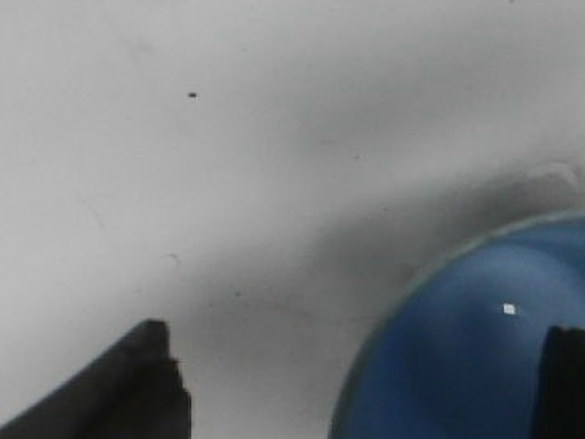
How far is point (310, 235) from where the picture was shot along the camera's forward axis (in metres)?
0.19

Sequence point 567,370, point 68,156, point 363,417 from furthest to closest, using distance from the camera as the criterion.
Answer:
point 68,156 → point 363,417 → point 567,370

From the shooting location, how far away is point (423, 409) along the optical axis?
0.18 metres

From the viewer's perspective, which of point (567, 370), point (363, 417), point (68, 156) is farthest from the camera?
point (68, 156)

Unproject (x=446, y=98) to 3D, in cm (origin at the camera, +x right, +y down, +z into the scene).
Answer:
(3.7, -2.9, 18.8)

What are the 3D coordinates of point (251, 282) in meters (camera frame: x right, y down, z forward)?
(-0.010, 0.015, 0.194)

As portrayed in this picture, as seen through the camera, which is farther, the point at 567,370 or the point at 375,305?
the point at 375,305

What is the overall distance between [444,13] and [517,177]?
0.04 metres

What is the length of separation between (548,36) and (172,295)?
0.360 feet

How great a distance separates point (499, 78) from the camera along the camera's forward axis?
0.612ft

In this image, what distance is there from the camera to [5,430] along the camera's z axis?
0.09 m

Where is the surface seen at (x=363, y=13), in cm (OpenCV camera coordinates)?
(1.7, -5.0, 19.0)

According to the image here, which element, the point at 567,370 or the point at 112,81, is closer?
the point at 567,370

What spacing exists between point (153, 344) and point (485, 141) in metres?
0.11

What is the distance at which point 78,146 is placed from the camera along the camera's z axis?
0.20 metres

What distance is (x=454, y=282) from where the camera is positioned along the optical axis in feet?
0.60

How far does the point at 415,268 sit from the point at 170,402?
93 millimetres

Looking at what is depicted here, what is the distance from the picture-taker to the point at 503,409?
0.584 ft

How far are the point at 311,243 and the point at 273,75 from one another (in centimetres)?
4.2

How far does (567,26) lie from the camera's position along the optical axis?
0.18 meters

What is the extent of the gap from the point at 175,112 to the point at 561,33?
0.310 ft

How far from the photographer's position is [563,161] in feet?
0.61
